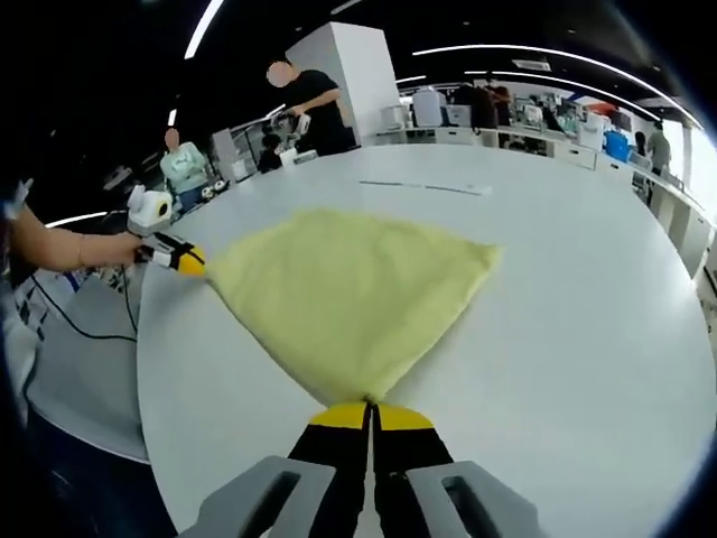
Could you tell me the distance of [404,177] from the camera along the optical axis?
1.633 ft

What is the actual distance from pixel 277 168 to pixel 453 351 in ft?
5.074

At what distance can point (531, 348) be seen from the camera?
131 mm

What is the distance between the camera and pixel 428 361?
0.491ft

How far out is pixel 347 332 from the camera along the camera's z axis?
0.174 metres

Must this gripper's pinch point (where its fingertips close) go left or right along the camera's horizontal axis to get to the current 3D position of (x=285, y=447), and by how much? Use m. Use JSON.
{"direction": "left", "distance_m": 0.063}

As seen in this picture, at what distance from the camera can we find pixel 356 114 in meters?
2.346

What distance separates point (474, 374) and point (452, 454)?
0.052 meters

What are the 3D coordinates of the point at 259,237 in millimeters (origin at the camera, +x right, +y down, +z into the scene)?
(-178, -86, 357)

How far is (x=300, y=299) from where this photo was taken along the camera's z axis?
218 millimetres

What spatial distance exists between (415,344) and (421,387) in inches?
1.14

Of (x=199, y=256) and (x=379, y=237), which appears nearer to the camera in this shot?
(x=379, y=237)

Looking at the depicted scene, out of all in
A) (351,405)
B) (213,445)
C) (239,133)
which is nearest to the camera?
(351,405)

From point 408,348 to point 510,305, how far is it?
0.096 meters

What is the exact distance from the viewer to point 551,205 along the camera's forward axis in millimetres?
291

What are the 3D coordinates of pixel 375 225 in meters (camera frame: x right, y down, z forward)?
(0.011, -0.082, 0.299)

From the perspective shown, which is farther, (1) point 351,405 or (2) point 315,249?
(2) point 315,249

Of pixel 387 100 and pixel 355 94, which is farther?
pixel 387 100

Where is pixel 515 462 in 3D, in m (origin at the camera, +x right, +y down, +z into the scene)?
(0.078, 0.091, 0.081)

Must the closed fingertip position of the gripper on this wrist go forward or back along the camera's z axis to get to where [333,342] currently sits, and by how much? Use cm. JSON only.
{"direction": "forward", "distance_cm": 4.4}

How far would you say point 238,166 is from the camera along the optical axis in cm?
148.1

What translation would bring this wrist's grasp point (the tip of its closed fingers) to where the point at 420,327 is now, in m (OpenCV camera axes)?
(0.025, -0.029, 0.029)

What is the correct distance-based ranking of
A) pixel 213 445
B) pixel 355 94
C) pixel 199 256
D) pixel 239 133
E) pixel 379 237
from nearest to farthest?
pixel 213 445
pixel 379 237
pixel 199 256
pixel 355 94
pixel 239 133

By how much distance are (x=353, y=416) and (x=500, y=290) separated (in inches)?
6.45

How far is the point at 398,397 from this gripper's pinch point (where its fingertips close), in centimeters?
1.4

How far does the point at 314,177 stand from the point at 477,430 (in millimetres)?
794

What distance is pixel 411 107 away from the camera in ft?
6.636
